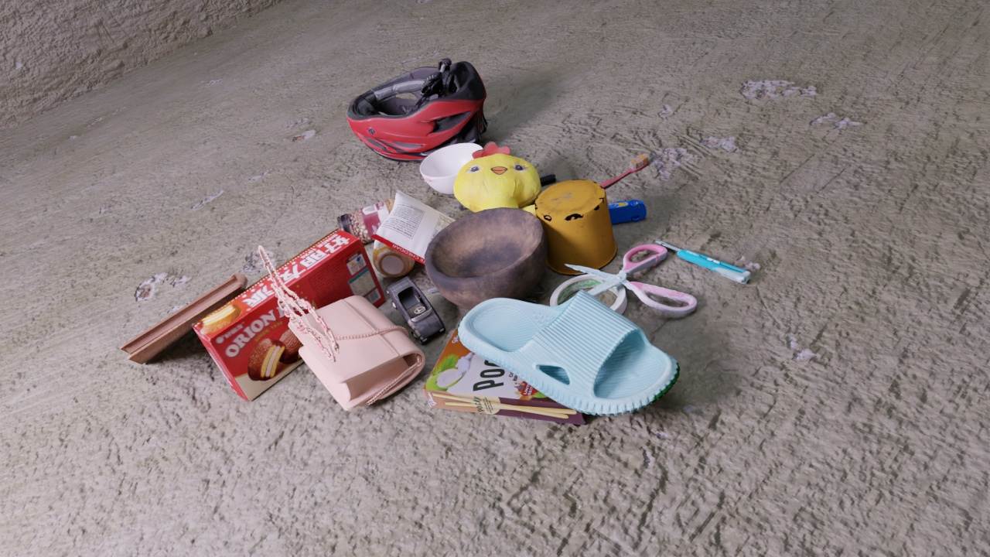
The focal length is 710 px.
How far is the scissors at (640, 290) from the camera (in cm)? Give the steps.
Opposite edges: (554, 290), (697, 301)
Actual size parallel to the image plane ≈ 17.8 cm
Size in pixels = √((697 − 554)² + (301 − 290)²) = 143 px
Distance = focal length × actual size ÷ size in pixels = 710 × 17.8 ÷ 143 = 88.4 cm
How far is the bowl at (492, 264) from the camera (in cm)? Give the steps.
Opposite edges: (424, 258), (545, 258)
Actual size parallel to the image plane ≈ 16.0 cm
Size in pixels = 545 − 424 = 121 px
Distance = focal length × actual size ÷ size in pixels = 710 × 16.0 ÷ 121 = 93.9 cm
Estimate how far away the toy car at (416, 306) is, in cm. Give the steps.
Opposite edges: (397, 281), (434, 338)
Actual size parallel to the image plane ≈ 8.9 cm
Size in pixels = √((434 − 397)² + (338 − 281)²) = 68 px
Distance = focal length × actual size ÷ size in pixels = 710 × 8.9 ÷ 68 = 92.9 cm
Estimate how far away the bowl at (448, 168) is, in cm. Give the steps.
Opposite edges: (471, 142), (439, 193)
Actual size parallel to the image plane ≈ 10.2 cm
Size in pixels = √((471 − 439)² + (193 − 142)²) = 60 px
Distance = focal length × actual size ÷ size in pixels = 710 × 10.2 ÷ 60 = 120.7 cm
